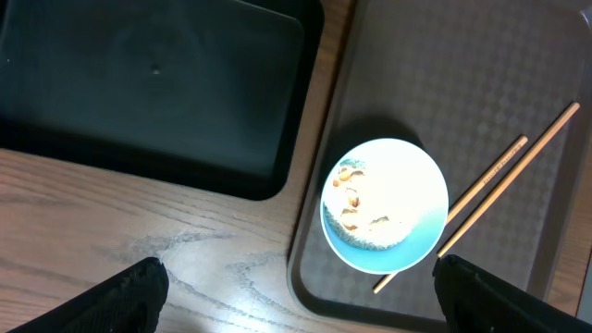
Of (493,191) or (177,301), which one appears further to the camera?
(493,191)

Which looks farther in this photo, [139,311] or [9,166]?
[9,166]

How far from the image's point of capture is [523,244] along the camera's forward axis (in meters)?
0.344

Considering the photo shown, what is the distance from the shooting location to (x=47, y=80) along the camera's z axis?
25.6cm

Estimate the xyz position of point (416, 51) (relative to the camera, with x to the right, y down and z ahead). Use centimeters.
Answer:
(12.3, -12.1, 31.1)

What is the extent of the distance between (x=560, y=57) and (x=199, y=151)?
412mm

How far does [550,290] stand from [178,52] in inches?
19.27

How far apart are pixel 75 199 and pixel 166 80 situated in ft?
0.444

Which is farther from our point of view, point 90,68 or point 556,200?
point 556,200

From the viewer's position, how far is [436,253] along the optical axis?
1.069 ft

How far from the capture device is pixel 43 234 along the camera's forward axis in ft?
0.869

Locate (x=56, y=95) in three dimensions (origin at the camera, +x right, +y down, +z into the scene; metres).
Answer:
(-0.210, -0.062, 0.258)

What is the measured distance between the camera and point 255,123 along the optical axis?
0.288 m

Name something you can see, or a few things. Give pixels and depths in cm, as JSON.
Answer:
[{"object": "bowl", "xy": [384, 205], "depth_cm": 29.8}, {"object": "black tray", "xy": [139, 83], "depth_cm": 26.9}]

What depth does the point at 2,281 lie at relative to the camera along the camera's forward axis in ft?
0.857

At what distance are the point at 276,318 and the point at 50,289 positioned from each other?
0.686ft

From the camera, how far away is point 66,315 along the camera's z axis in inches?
2.44

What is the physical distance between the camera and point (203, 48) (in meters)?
0.276
